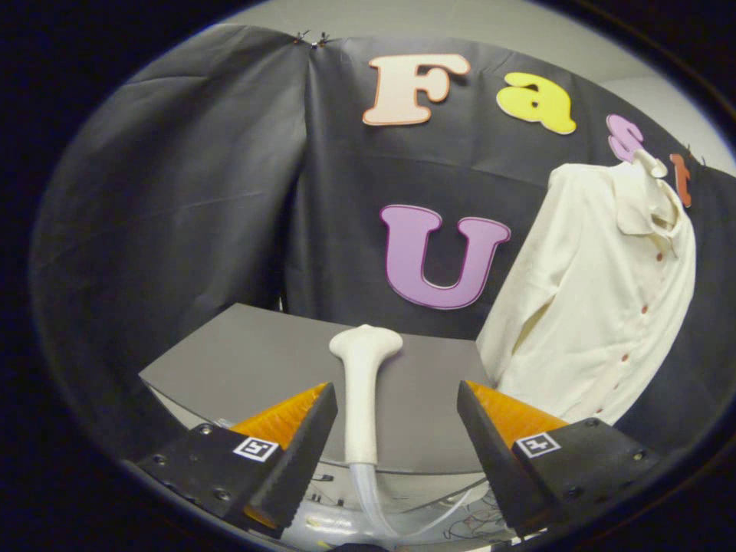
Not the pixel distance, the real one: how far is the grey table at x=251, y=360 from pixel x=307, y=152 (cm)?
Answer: 55 cm
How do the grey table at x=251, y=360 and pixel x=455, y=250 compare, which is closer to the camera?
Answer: The grey table at x=251, y=360
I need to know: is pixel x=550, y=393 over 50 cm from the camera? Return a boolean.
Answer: False
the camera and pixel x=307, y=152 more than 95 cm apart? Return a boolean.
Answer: False
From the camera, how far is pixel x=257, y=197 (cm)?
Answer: 52 cm
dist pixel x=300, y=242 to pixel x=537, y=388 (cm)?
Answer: 63 cm
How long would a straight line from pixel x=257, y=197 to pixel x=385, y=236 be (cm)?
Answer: 35 cm
